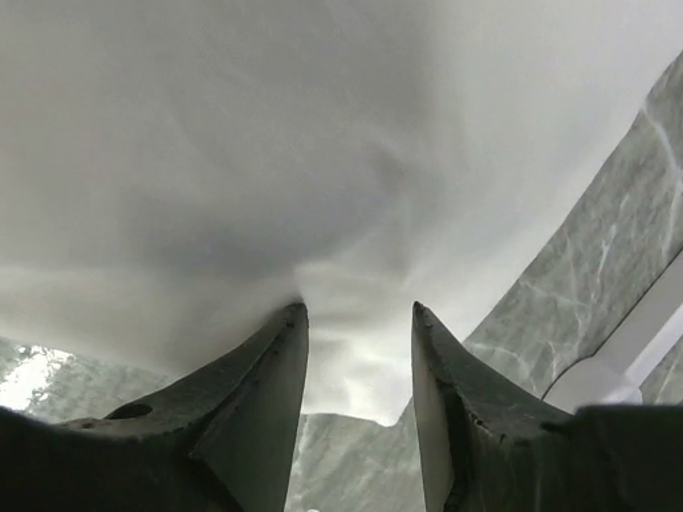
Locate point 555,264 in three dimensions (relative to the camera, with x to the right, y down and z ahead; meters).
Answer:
(0.097, 0.004, 0.230)

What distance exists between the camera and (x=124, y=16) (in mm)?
104

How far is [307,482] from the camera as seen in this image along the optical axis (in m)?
0.209

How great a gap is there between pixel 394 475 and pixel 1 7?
21.9 centimetres

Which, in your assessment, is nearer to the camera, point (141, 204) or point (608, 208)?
point (141, 204)

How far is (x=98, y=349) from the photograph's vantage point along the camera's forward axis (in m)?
0.137

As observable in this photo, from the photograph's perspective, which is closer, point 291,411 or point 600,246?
point 291,411

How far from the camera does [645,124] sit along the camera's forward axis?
0.219 metres

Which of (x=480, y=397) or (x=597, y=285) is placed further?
(x=597, y=285)

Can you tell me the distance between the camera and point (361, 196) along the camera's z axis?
0.144 m

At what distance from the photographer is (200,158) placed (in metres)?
0.123

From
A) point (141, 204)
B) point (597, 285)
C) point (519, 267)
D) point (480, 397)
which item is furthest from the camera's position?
point (597, 285)

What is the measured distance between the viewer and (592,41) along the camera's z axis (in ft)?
0.514

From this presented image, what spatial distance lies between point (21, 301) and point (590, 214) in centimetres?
21.4

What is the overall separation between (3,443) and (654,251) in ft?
0.990

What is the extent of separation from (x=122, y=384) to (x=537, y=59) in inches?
6.02

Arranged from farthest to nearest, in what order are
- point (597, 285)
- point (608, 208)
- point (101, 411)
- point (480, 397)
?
point (597, 285) → point (608, 208) → point (101, 411) → point (480, 397)

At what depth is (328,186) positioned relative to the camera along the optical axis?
13.9 cm

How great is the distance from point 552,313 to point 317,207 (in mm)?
156

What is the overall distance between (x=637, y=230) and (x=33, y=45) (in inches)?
10.13

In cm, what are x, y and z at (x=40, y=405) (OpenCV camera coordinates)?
(-7.9, 3.9, 14.2)

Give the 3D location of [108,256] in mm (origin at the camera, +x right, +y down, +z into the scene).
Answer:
(-54, 0, 125)

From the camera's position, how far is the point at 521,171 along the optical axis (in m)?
0.171
